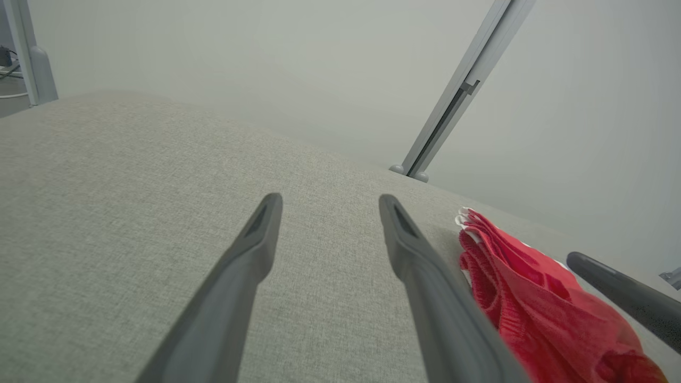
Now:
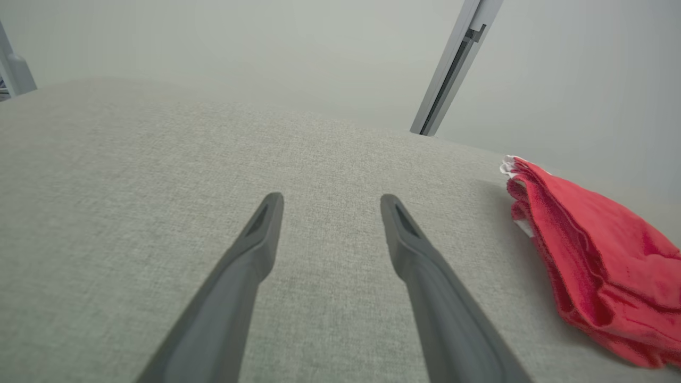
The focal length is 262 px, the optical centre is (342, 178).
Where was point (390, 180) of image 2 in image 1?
[373, 225]
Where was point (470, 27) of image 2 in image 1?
[465, 81]
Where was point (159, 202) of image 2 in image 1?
[177, 229]
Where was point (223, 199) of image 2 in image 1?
[230, 230]
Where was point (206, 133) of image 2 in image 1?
[219, 164]
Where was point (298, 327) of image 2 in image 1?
[281, 348]
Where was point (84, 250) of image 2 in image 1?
[115, 266]
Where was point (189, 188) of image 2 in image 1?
[202, 218]
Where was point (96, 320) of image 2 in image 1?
[125, 328]
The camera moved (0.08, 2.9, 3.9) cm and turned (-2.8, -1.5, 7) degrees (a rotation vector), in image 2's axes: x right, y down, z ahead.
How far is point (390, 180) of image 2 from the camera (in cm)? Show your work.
Same point in image 1: (373, 225)
Lens distortion: small
Corrected for the turn = (373, 225) rotated by (2.8, 1.5, -7) degrees = (384, 208)
Parallax in y = 208 - 180 = 28 px
Pixels from centre = 208 - 178 = 30 px
Depth = (focal length · move down - pixels from centre · move ahead) / parallax = (262 · 2.9 - 30 · 3.9) / 28 = (759.8 - 117) / 28 = 642.8 / 28 = 23.0 cm
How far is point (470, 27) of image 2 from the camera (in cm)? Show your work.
Same point in image 1: (465, 81)
Lens distortion: small
Corrected for the turn = (465, 81) rotated by (2.8, 1.5, -7) degrees = (462, 50)
Parallax in y = 50 - 27 = 23 px
Pixels from centre = 50 - 178 = -128 px
Depth = (focal length · move down - pixels from centre · move ahead) / parallax = (262 · 2.9 - (-128) · 3.9) / 23 = (759.8 - (-499.2)) / 23 = 1259 / 23 = 54.7 cm
